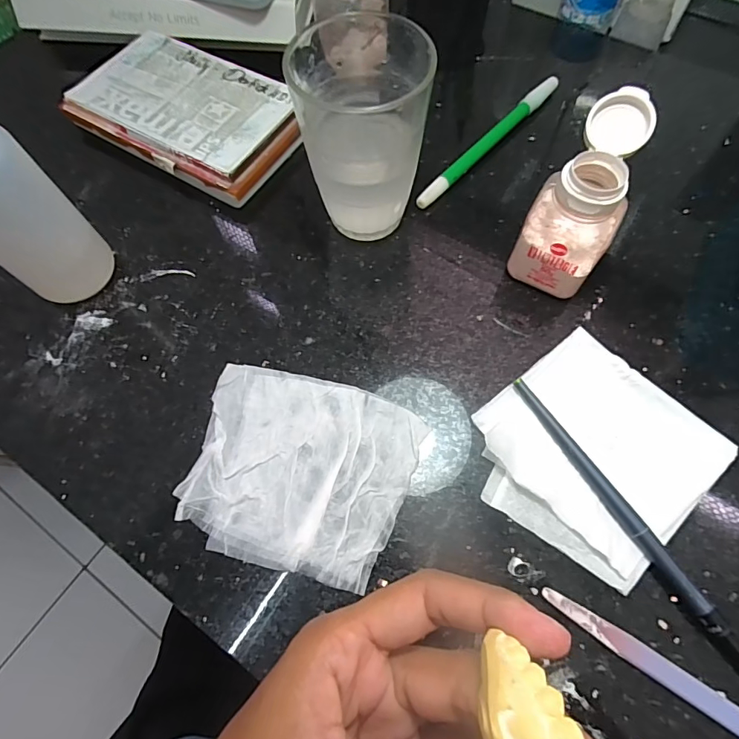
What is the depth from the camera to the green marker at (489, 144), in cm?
29.2
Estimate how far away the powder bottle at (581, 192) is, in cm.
22.7
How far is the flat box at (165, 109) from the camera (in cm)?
30.1
